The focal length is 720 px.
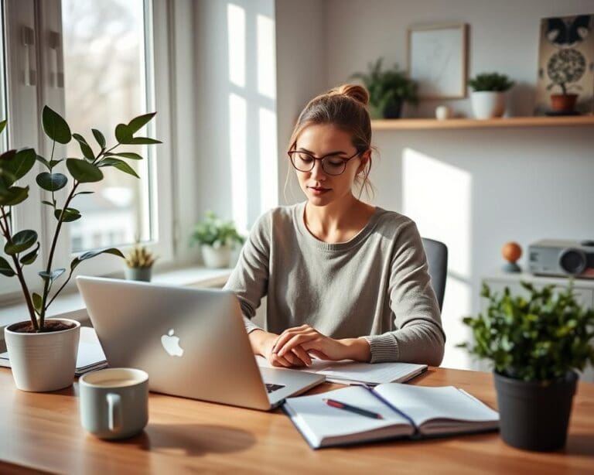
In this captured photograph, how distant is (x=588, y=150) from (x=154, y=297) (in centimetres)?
238

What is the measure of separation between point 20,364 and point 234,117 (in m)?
1.86

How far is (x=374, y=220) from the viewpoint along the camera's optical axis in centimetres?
182

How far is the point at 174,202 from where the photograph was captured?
3.00 meters

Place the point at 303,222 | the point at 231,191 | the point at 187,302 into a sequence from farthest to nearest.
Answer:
the point at 231,191 → the point at 303,222 → the point at 187,302

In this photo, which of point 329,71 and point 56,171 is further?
point 329,71

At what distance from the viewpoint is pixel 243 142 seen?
9.86 ft

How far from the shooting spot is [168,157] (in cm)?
296

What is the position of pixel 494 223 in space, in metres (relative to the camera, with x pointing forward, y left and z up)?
(3.18, -0.88, 0.06)

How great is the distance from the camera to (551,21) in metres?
2.99

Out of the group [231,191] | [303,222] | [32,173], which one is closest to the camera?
[303,222]

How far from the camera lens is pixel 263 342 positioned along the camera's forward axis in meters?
1.55

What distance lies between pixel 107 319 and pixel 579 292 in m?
1.99

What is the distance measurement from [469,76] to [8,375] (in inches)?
94.6

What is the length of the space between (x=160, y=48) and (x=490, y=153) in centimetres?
149

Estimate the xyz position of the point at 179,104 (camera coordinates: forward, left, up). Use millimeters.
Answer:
(2967, 489, 550)

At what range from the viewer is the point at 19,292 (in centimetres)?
224

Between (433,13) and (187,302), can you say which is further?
(433,13)

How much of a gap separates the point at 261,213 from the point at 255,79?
554 mm

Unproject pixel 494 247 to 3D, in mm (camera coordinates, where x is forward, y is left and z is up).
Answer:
(3193, -881, -43)

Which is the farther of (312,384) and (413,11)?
(413,11)

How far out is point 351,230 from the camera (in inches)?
71.9

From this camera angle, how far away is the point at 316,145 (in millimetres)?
1715
